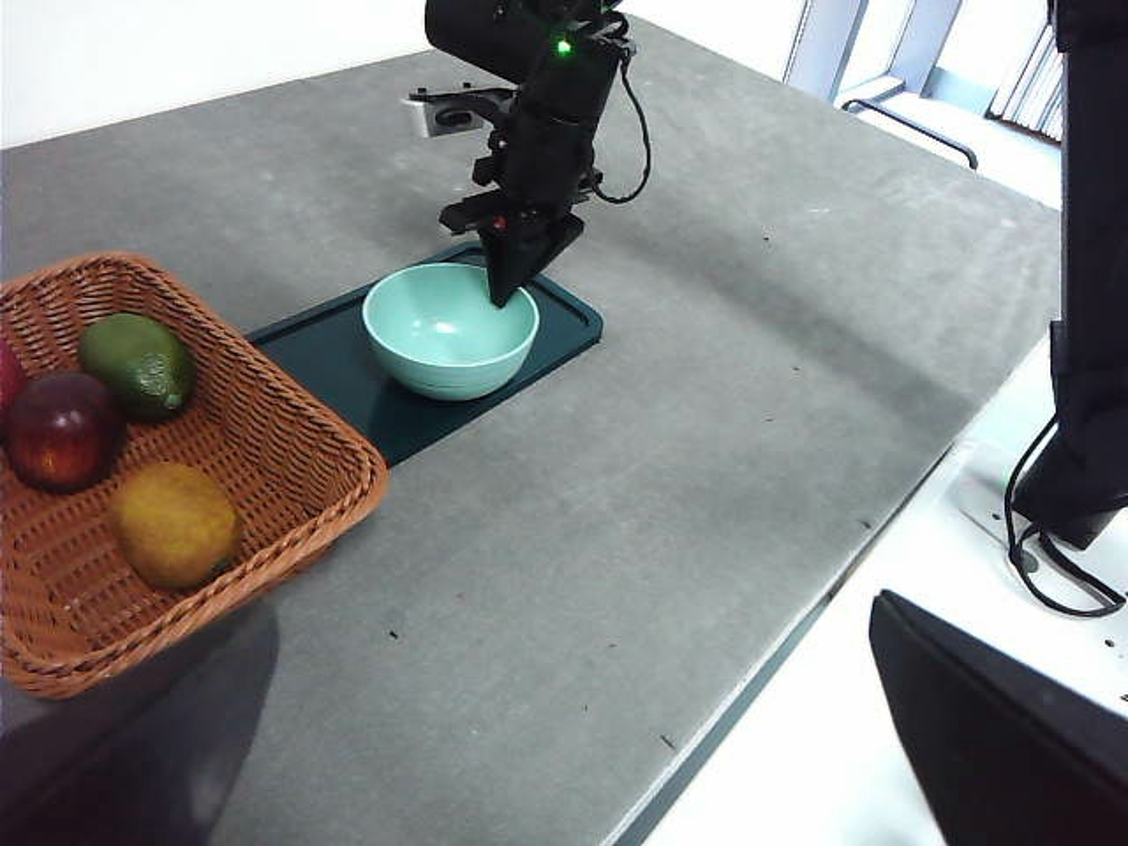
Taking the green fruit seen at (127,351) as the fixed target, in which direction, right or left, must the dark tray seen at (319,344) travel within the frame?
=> left
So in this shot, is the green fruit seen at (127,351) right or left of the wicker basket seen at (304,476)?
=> left
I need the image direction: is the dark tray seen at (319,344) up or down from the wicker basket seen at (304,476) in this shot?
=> up
